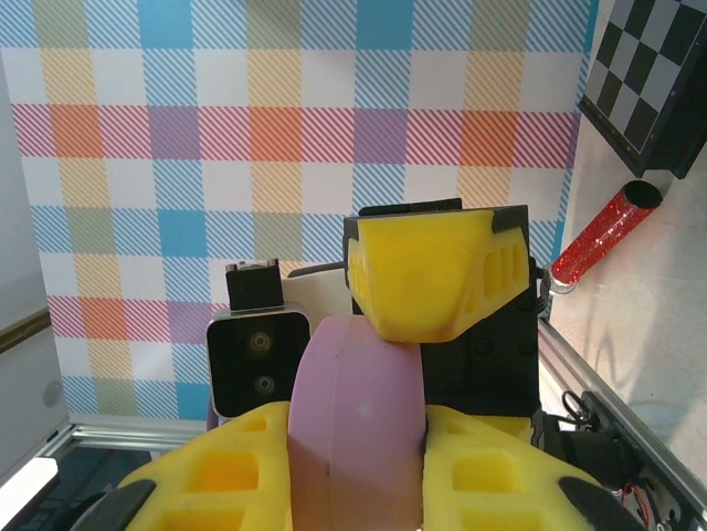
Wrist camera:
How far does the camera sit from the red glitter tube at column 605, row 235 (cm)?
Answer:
50 centimetres.
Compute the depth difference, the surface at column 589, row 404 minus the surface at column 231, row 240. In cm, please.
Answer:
-22 centimetres.
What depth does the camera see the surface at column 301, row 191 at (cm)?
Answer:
75 centimetres.
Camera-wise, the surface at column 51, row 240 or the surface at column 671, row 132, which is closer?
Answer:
The surface at column 671, row 132.
